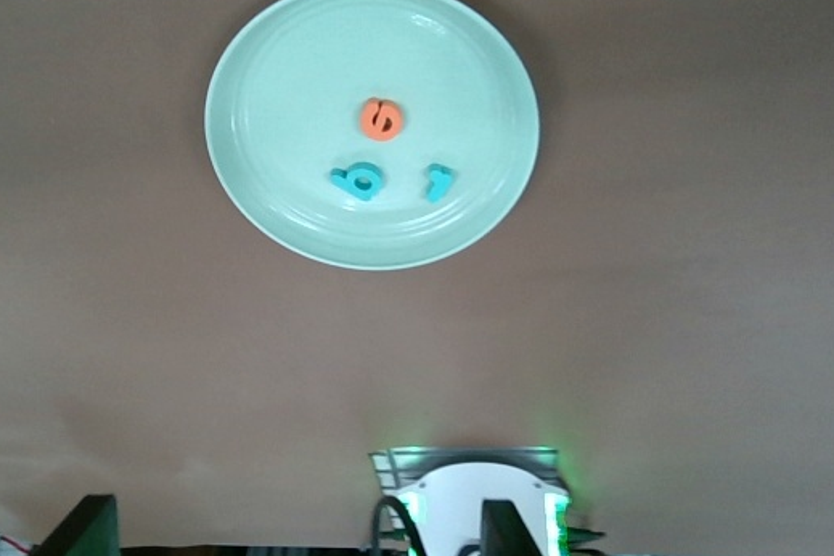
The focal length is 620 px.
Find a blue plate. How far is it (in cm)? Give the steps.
Position in the image: (339, 44)
Endpoints: (206, 124), (537, 124)
Apparent size = 537 - 206 = 331 px
Actual size ~ 19.4 cm
Depth = focal length * actual size / apparent size = 620 * 19.4 / 331 = 36.3 cm
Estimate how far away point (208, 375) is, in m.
0.605
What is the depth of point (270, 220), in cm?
42.9
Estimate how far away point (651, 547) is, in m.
0.769
